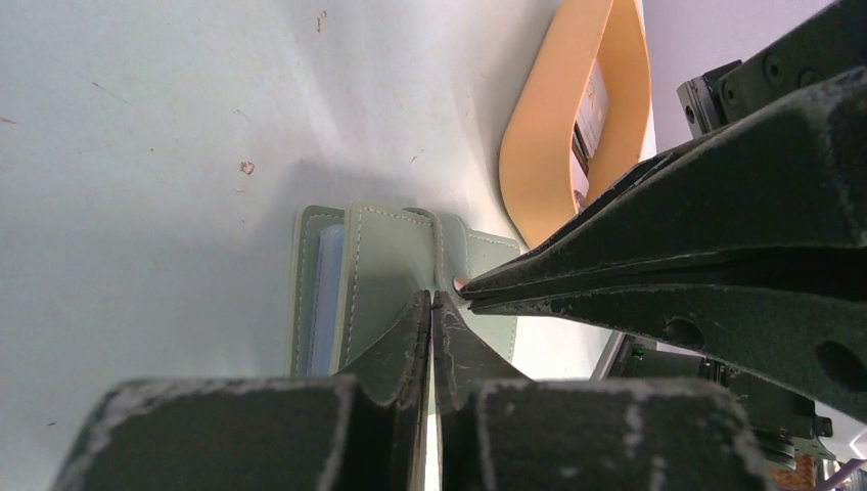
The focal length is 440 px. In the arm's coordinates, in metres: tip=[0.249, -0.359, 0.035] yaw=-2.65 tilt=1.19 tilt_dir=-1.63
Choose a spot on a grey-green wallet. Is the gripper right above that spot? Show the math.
Grey-green wallet: at (413, 248)
Where the gripper would land: (431, 299)
Offset right in the picture ≈ -0.006 m
Offset up in the picture ≈ 0.017 m
Picture right, in the arm's axes = (cos(yaw), sin(yaw)) = (cos(-2.65), sin(-2.65)) = (-0.882, -0.472)
Picture up, in the arm's axes = (-sin(yaw), cos(yaw)) = (0.472, -0.882)
Move = offset right × picture right + offset up × picture up = -0.006 × (-0.882, -0.472) + 0.017 × (0.472, -0.882) = (0.013, -0.012) m
Target = tip + move = (0.249, -0.359) + (0.013, -0.012) = (0.262, -0.371) m
Length of the move = √(0.013² + (-0.012)²) = 0.018 m
Lined up (within 0.02 m)? 0.018 < 0.02, so yes
